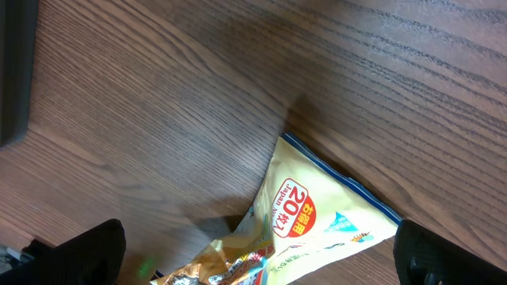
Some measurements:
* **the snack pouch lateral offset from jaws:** Right by 45 mm
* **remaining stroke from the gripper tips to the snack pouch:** 73 mm
